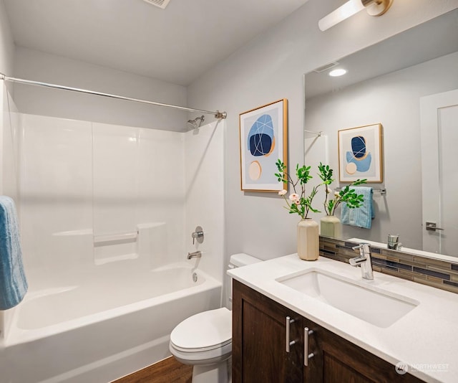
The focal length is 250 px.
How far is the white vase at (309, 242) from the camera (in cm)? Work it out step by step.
Edges: (308, 218), (308, 261)
True span ≈ 24.1 cm
Apparent span = 261 - 218 = 43 px
Depth = focal length × true span / apparent span = 250 × 24.1 / 43 = 140.1 cm
